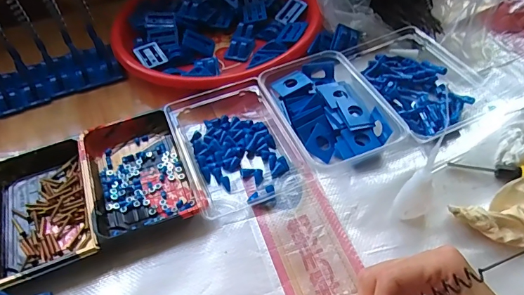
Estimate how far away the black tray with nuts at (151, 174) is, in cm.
44.1
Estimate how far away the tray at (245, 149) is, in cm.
46.2
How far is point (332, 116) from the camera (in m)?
0.452
